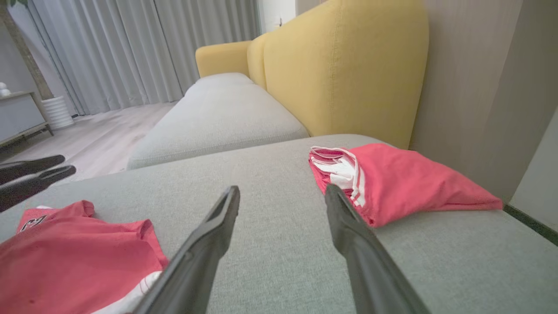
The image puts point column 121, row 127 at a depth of two hundred twenty-eight centimetres.
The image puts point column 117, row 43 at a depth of two hundred ninety-two centimetres.
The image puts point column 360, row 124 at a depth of sixty-two centimetres.
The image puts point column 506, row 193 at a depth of sixty centimetres.
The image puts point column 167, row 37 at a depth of three hundred three centimetres.
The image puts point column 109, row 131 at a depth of two hundred eighteen centimetres.
